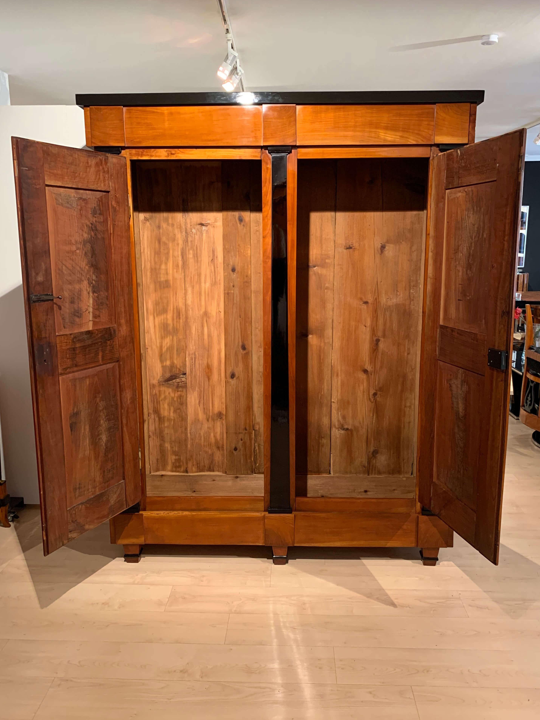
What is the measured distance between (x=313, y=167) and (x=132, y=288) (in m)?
1.10

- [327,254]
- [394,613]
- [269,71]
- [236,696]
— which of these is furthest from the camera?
[269,71]

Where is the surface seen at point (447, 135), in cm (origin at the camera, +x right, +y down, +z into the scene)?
(78, -99, 252)

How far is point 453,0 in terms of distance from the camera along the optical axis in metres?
3.18

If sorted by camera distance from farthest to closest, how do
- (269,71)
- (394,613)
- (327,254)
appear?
(269,71) → (327,254) → (394,613)

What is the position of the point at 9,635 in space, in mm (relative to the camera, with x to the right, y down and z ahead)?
(-1073, 1137, 2340)

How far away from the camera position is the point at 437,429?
2707 millimetres

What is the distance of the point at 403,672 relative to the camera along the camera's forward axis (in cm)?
213

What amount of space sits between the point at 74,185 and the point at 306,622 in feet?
6.83

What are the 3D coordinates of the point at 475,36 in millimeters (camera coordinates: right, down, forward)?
(1358, -2136, 3759)

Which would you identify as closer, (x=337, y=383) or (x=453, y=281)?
(x=453, y=281)

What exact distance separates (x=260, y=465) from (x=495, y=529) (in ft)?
4.46

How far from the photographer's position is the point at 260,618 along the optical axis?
2454 millimetres

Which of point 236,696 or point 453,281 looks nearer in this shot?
point 236,696

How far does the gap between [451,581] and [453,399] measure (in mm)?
896

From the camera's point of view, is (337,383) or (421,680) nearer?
(421,680)

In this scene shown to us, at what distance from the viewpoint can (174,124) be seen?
2553mm

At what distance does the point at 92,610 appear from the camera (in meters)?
2.51

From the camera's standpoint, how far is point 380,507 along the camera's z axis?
2893mm

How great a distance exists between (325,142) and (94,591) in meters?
2.31

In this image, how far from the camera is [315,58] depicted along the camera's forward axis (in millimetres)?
4163

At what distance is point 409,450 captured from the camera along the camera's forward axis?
10.2 ft

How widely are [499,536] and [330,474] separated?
109cm
